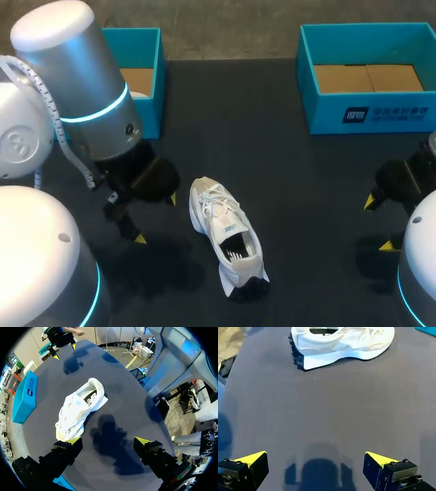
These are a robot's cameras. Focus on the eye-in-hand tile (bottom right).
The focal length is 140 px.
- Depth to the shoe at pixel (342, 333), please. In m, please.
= 0.235
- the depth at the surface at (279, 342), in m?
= 0.339
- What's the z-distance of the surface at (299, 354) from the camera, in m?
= 0.323
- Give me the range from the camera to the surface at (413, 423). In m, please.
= 0.267
